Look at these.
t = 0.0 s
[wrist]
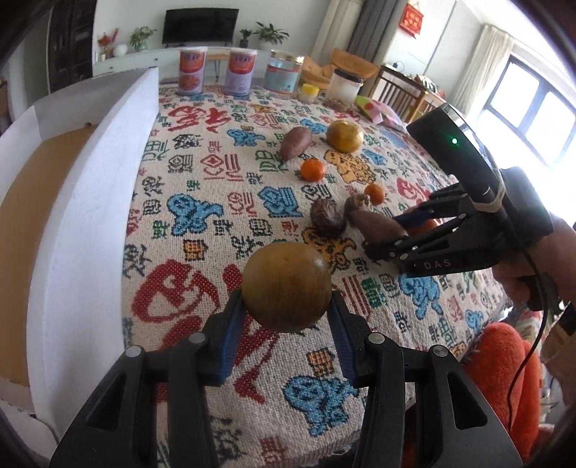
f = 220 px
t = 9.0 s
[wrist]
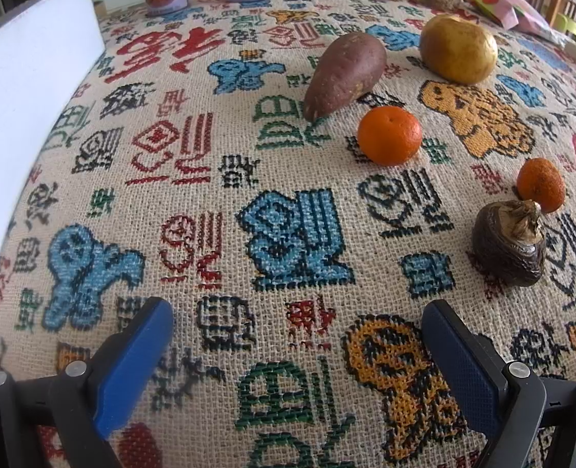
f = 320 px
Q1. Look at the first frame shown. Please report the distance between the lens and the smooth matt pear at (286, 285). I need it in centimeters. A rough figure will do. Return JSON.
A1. {"estimate_cm": 10}

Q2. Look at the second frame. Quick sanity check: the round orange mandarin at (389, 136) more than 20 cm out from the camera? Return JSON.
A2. {"estimate": false}

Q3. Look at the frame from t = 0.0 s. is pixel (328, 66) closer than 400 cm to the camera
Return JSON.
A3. {"estimate": true}

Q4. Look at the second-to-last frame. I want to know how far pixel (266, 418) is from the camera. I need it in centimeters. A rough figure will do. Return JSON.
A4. {"estimate_cm": 12}

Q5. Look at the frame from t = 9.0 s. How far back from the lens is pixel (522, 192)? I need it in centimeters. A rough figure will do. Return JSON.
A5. {"estimate_cm": 14}

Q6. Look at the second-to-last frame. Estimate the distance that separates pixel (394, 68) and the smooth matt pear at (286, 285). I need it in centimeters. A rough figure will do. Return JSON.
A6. {"estimate_cm": 281}

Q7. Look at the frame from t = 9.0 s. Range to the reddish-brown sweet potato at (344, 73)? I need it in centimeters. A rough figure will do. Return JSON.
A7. {"estimate_cm": 16}

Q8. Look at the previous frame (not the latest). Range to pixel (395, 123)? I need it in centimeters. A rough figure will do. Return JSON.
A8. {"estimate_cm": 57}

